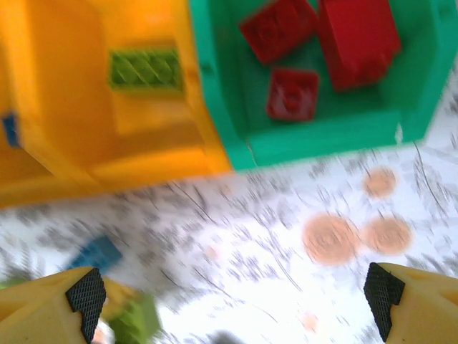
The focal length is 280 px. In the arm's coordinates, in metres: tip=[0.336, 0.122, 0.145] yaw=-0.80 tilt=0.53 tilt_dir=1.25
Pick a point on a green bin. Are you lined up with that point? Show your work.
Green bin: pixel (215, 93)
Where the gripper would land: (276, 221)
Offset right in the picture: about -0.021 m
Offset up in the picture: about 0.079 m
Picture right, in the arm's axes = (cos(yaw), sin(yaw)) = (cos(-0.80), sin(-0.80)) = (0.697, -0.717)
Picture up, in the arm's axes = (-sin(yaw), cos(yaw)) = (0.717, 0.697)
Move = offset right * picture right + offset up * picture up = -0.021 * (0.697, -0.717) + 0.079 * (0.717, 0.697) = (0.042, 0.070) m
Goal = tip + move = (0.336, 0.122) + (0.042, 0.070) = (0.378, 0.192) m
Distance to move = sqrt(0.042^2 + 0.070^2) = 0.082 m
Lined up (within 0.02 m)? 0.082 >= 0.02, so no
